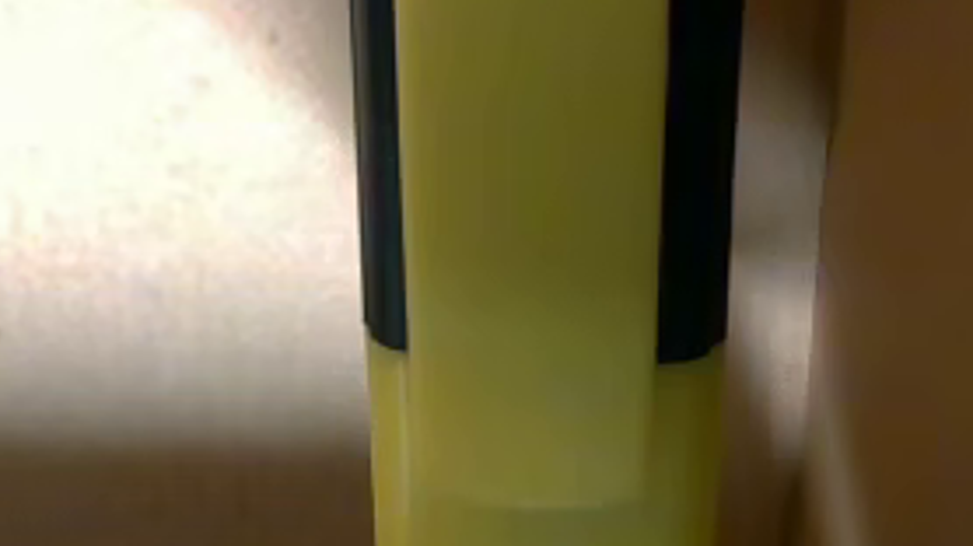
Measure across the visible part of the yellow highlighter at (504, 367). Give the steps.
Actual size ≈ 2.3 cm
Opposite edges: (369, 367), (722, 367)
Size in the image = 722 − 369 = 353 px
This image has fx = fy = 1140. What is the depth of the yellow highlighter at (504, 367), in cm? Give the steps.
Distance from the camera = focal length × actual size ÷ size in the image = 1140 × 2.3 ÷ 353 = 7.4 cm
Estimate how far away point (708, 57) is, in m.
0.069
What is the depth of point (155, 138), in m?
0.131
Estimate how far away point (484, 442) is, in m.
0.075
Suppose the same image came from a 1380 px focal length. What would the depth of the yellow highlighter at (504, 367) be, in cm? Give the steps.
Distance from the camera = focal length × actual size ÷ size in the image = 1380 × 2.3 ÷ 353 = 9.0 cm
